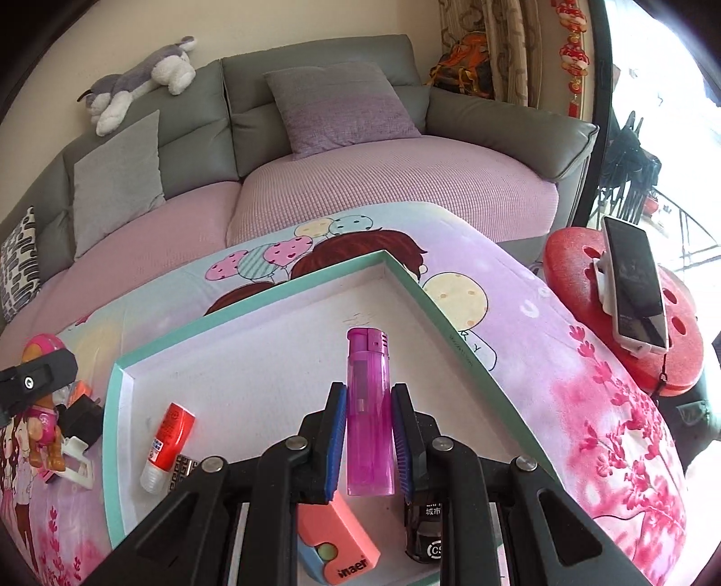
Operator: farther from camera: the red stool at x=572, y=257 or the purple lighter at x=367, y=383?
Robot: The red stool
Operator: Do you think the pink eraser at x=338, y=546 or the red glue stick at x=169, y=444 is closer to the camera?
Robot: The pink eraser
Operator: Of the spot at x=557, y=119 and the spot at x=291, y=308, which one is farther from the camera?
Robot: The spot at x=557, y=119
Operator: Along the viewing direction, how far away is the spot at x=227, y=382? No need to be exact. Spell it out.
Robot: Eight inches
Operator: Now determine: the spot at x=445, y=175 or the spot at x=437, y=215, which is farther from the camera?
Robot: The spot at x=445, y=175
